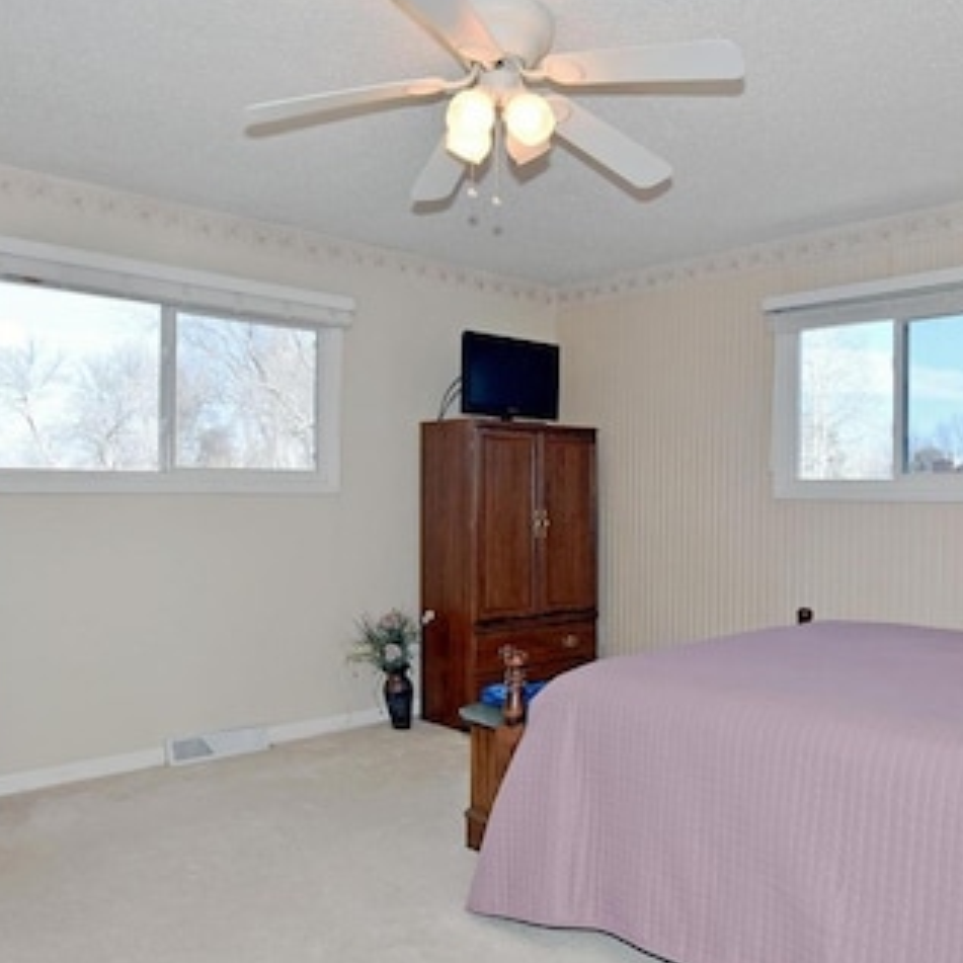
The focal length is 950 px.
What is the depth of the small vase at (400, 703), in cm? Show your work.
Endpoints: (396, 671), (406, 730)
True size ~ 29.6 cm
Size in the image = sqrt((406 - 396)**2 + (730 - 671)**2) = 60 px
Depth = focal length * true size / size in the image = 950 * 29.6 / 60 = 468.7 cm
